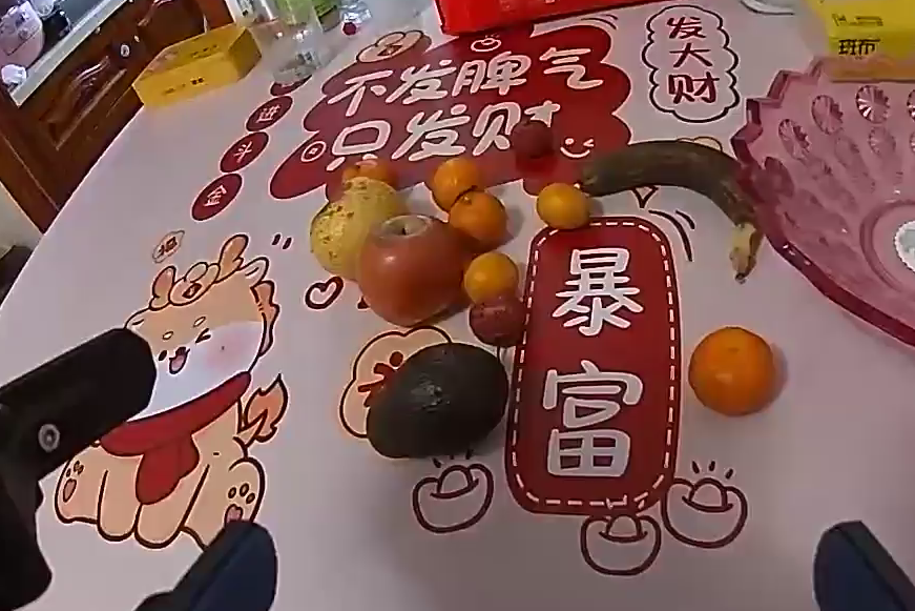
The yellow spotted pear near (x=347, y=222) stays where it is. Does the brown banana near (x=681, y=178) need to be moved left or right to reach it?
left

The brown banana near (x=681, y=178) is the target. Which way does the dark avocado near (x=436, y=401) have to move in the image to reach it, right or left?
right

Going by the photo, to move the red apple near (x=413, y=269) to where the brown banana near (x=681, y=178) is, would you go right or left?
right

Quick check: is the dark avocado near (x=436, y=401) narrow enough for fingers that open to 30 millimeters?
no

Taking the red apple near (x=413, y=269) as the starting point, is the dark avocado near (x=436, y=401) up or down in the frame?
down

